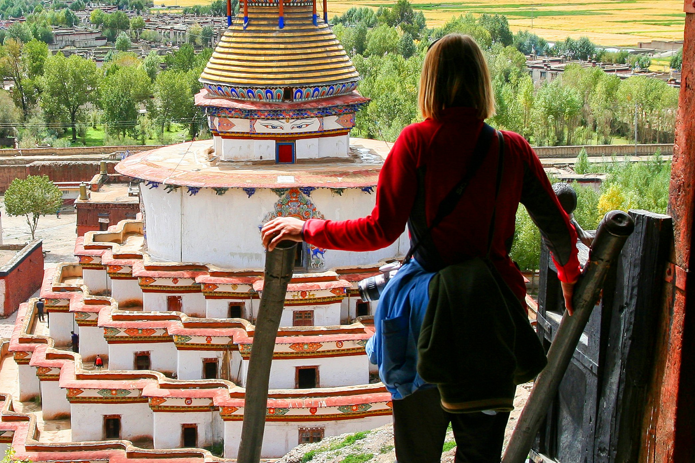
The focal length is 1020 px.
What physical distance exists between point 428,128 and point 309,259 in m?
10.1

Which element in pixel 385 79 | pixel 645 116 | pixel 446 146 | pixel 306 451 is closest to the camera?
pixel 446 146

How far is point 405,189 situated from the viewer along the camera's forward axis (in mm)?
3053

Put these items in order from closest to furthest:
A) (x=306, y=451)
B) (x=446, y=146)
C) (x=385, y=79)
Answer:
1. (x=446, y=146)
2. (x=306, y=451)
3. (x=385, y=79)

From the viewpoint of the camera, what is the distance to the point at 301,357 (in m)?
10.8

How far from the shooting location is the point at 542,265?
4.11 m

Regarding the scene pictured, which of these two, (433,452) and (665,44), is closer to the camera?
(433,452)

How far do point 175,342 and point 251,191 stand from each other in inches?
108

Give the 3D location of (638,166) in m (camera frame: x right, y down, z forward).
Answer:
(6.70, -1.54, 24.43)

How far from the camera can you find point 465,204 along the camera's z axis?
9.99 ft

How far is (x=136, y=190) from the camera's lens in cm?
2302

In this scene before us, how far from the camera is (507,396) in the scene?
3058 mm

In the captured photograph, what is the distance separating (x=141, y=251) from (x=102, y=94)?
27.2 metres

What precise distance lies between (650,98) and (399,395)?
128 feet

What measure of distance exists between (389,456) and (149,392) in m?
3.20

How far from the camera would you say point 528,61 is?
2365 inches

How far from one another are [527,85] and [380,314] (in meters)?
35.2

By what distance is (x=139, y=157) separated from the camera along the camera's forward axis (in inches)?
556

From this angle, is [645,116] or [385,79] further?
[645,116]

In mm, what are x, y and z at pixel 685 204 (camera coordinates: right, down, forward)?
(1036, -88, 3268)

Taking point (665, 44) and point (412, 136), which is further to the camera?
point (665, 44)

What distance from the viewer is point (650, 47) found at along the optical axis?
77.3 meters

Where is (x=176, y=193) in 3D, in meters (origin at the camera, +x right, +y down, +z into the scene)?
(-2.21, -0.49, 13.02)
